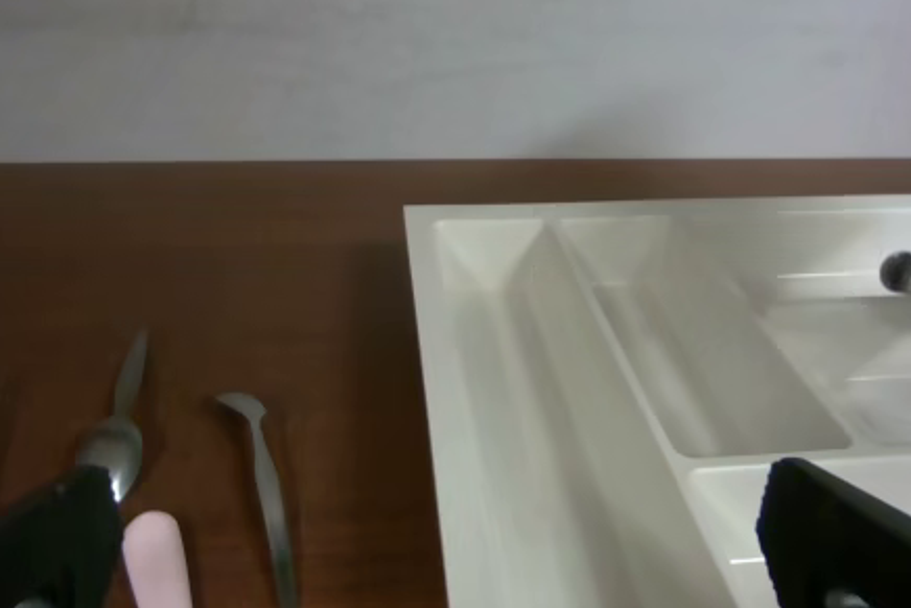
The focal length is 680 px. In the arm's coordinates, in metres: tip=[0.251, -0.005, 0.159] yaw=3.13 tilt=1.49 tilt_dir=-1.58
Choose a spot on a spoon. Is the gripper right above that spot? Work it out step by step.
Spoon: at (111, 448)
Where the gripper would land: below the picture
Gap right in the picture ~ -0.147 m
Gap up in the picture ~ 0.153 m
Picture right, in the arm's axes = (cos(yaw), sin(yaw)) = (cos(3.13), sin(3.13)) = (-1.000, 0.012)
Picture up, in the arm's axes = (-sin(yaw), cos(yaw)) = (-0.012, -1.000)
Move = gap right * picture right + gap up * picture up = -0.147 * (-1.000, 0.012) + 0.153 * (-0.012, -1.000) = (0.145, -0.155) m
Goal = tip + move = (0.251, -0.005) + (0.145, -0.155) = (0.396, -0.160) m
Distance to move = sqrt(0.145**2 + (-0.155)**2) = 0.212 m
Lined up (within 0.02 m)? 0.212 >= 0.02, so no
